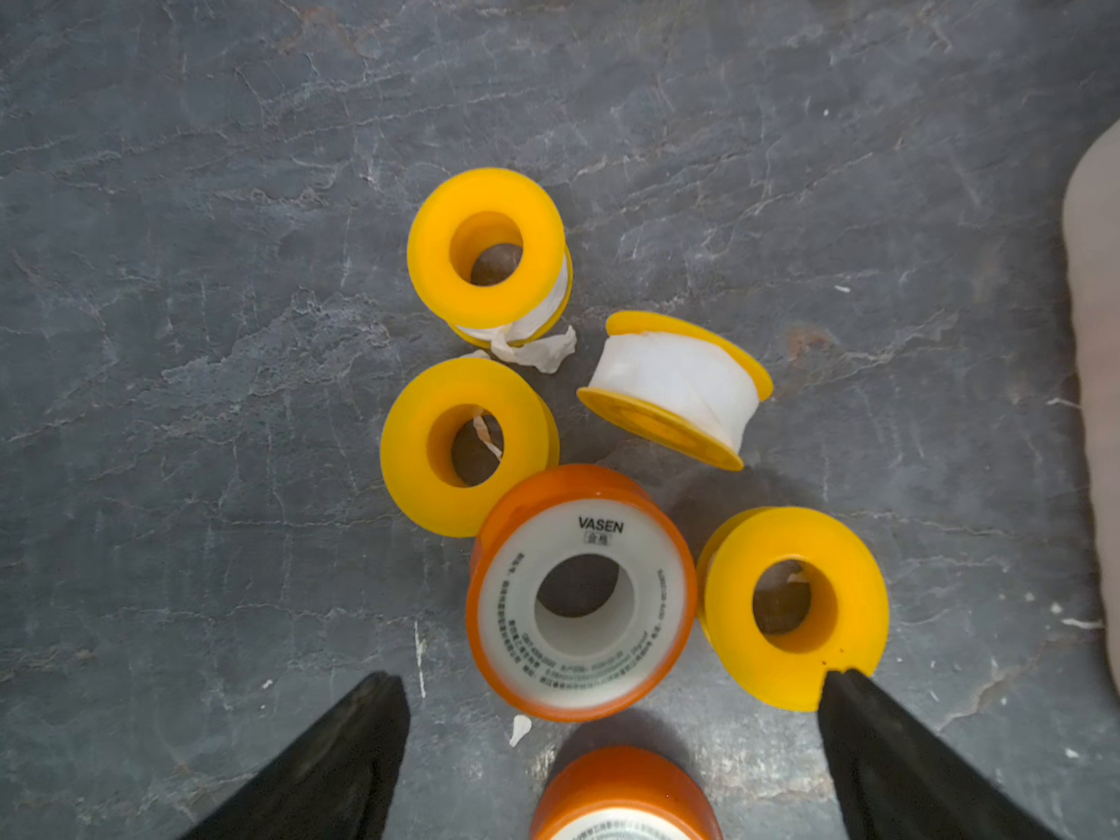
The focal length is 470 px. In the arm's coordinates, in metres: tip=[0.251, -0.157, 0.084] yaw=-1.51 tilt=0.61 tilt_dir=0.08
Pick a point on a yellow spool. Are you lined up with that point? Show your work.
Yellow spool: at (458, 389)
Spot straight below the gripper: (614, 619)
Error right in the picture ≈ -0.053 m
Error up in the picture ≈ 0.071 m
Picture right, in the arm's axes = (cos(yaw), sin(yaw)) = (cos(-1.51), sin(-1.51)) = (0.061, -0.998)
Picture up, in the arm's axes = (-sin(yaw), cos(yaw)) = (0.998, 0.061)
Move = error right × picture right + error up × picture up = -0.053 × (0.061, -0.998) + 0.071 × (0.998, 0.061) = (0.068, 0.057) m
New position = tip + move = (0.251, -0.157) + (0.068, 0.057) = (0.319, -0.100) m
Distance to move = √(0.068² + 0.057²) = 0.089 m
Lined up (within 0.02 m)? 0.089 ≥ 0.02, so no
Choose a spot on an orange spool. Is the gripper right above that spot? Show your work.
Orange spool: at (622, 794)
Spot straight below the gripper: (614, 619)
Error right in the picture ≈ 0.003 m
Error up in the picture ≈ -0.050 m
Picture right, in the arm's axes = (cos(yaw), sin(yaw)) = (cos(-1.51), sin(-1.51)) = (0.061, -0.998)
Picture up, in the arm's axes = (-sin(yaw), cos(yaw)) = (0.998, 0.061)
Move = error right × picture right + error up × picture up = 0.003 × (0.061, -0.998) + (-0.050) × (0.998, 0.061) = (-0.050, -0.006) m
New position = tip + move = (0.251, -0.157) + (-0.050, -0.006) = (0.201, -0.163) m
Distance to move = √((-0.050)² + (-0.006)²) = 0.050 m
Lined up (within 0.02 m)? 0.050 ≥ 0.02, so no
